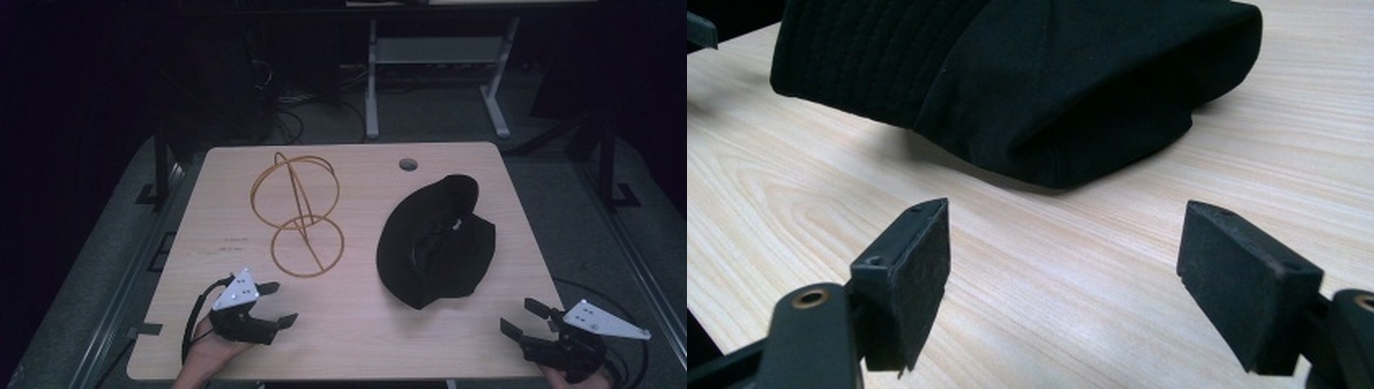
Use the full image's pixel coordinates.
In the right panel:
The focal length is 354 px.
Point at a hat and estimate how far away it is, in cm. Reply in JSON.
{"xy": [1026, 81], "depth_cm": 17.5}
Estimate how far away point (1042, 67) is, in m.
0.173
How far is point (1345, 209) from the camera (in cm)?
16.6
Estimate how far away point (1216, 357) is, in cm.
12.7
